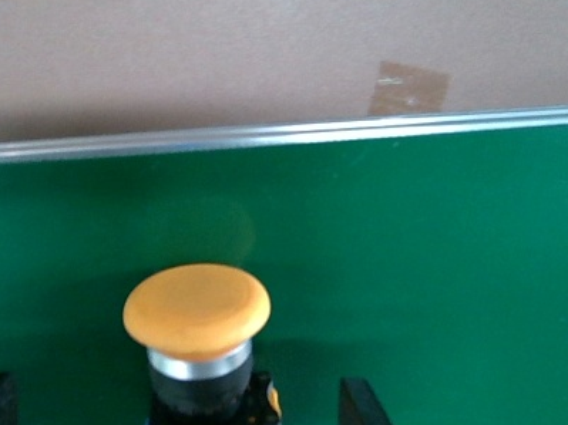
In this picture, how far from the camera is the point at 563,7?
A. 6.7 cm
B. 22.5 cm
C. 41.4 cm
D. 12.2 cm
B
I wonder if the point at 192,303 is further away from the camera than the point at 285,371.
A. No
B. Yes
A
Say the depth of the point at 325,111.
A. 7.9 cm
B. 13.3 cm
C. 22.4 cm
C
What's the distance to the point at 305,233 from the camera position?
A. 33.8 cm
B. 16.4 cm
B
